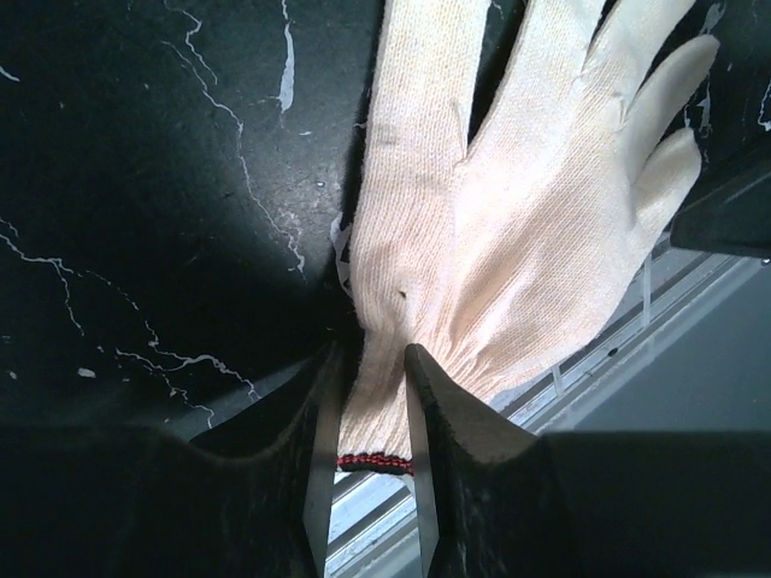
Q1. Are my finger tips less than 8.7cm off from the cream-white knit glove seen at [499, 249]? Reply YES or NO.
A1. YES

